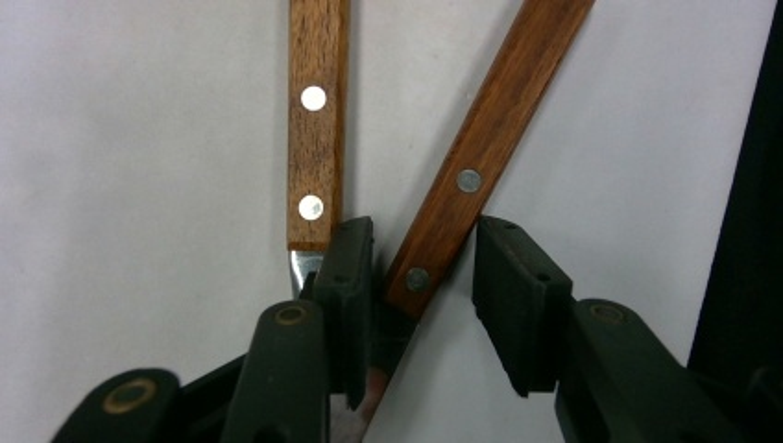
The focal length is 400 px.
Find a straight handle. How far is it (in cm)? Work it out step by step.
Location: (316, 119)
Endpoints: (289, 124), (343, 126)
Span in the image = sqrt((343 - 289)^2 + (126 - 124)^2) = 54 px
Actual span: about 1.1 cm
Depth = focal length * actual span / span in the image = 400 * 1.1 / 54 = 8.1 cm
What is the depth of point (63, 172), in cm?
10.9
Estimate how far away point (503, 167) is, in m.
0.09
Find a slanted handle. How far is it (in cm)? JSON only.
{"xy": [479, 157], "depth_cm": 8.8}
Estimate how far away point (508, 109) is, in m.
0.09
